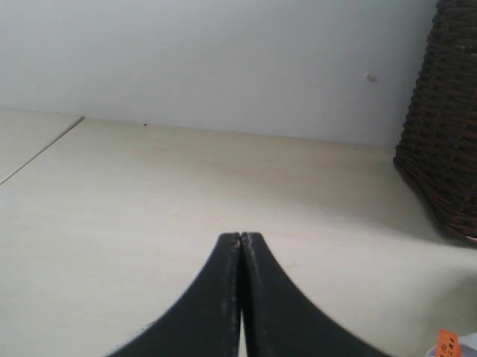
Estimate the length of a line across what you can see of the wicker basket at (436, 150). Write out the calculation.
Actual size ~ 27.7 cm
Edges: (435, 15), (435, 216)
Apparent size = 216 - 15 = 201 px
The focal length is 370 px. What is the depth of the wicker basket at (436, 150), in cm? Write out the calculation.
Depth = focal length * actual size / apparent size = 370 * 27.7 / 201 = 51.0 cm
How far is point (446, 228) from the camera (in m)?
0.449
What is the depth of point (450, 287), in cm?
38.6
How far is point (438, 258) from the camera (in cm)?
42.6
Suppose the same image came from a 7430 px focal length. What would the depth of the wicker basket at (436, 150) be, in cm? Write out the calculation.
Depth = focal length * actual size / apparent size = 7430 * 27.7 / 201 = 1023.9 cm
